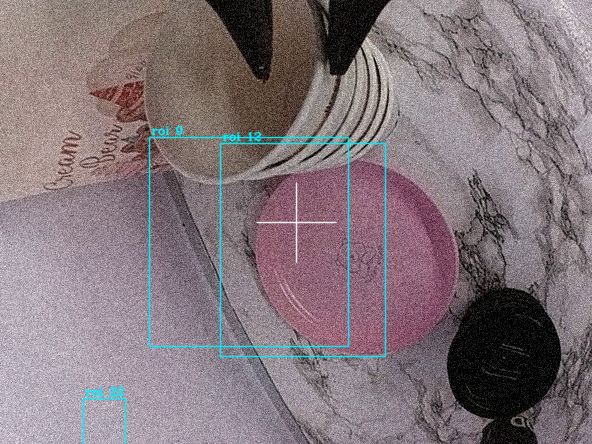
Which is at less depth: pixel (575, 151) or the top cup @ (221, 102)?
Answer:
the top cup @ (221, 102)
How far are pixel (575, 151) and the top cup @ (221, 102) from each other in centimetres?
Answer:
around 28.1cm
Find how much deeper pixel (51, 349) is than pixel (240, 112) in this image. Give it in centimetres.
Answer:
around 7.3cm
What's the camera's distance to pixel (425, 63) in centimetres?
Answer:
around 24.0cm
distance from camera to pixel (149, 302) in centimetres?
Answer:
around 33.9cm
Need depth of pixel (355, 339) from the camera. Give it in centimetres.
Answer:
around 31.7cm
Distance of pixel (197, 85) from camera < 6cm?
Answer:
no
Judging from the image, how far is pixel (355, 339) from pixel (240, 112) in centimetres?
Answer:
around 25.7cm
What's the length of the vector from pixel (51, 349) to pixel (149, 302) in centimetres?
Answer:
around 13.4cm
